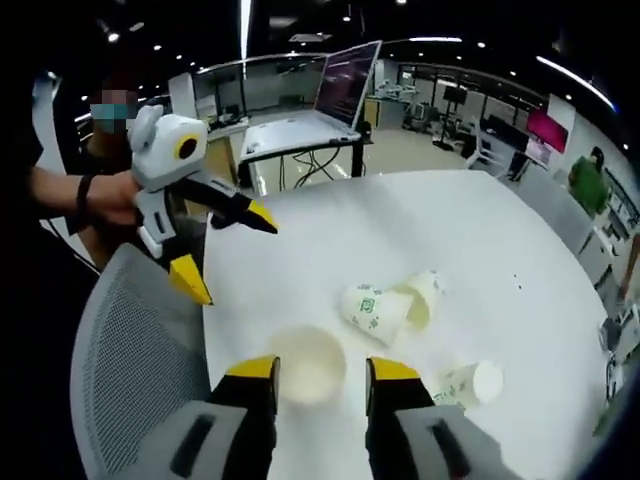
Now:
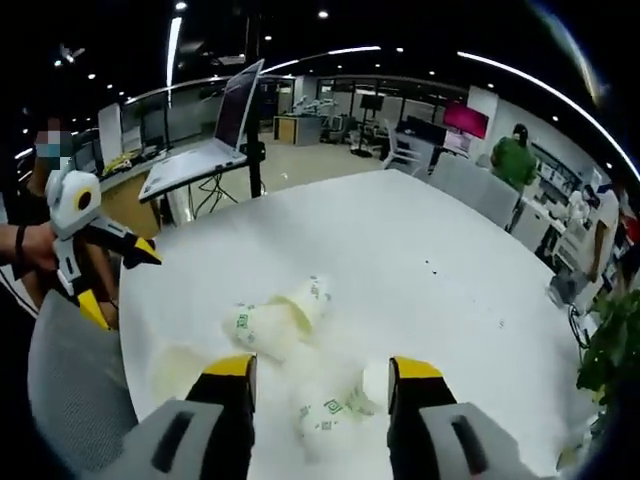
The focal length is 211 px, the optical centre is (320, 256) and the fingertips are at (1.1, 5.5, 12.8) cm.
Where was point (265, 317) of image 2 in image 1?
[391, 305]
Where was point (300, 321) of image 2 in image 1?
[413, 313]
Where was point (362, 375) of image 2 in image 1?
[473, 373]
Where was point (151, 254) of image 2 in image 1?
[267, 221]
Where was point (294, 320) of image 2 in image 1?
[408, 311]
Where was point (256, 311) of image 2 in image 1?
[383, 297]
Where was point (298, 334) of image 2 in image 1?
[406, 324]
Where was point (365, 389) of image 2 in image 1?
[474, 386]
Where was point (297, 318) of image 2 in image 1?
[411, 310]
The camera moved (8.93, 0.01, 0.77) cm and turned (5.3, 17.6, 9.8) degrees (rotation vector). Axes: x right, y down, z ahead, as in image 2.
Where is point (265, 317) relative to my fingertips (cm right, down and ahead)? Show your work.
Match in image 1: (391, 305)
Lens distortion: too large to triangulate
Estimated depth ≈ 23.8 cm
Right of the camera ≈ -6.6 cm
Down from the camera ≈ 7.3 cm
From the fingertips = (right, down, depth) - fingertips = (-6.6, 7.3, 23.8) - (1.1, 5.5, 12.8) = (-7.7, 1.8, 11.0) cm
Is that point where the fingertips would close? no
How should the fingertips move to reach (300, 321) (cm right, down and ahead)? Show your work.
Match in image 1: (413, 313)
Lens distortion: too large to triangulate
Estimated depth ≈ 25.8 cm
Right of the camera ≈ -2.6 cm
Down from the camera ≈ 8.3 cm
From the fingertips = (right, down, depth) - fingertips = (-2.6, 8.3, 25.8) - (1.1, 5.5, 12.8) = (-3.7, 2.8, 13.0) cm
Is that point where the fingertips would close? no
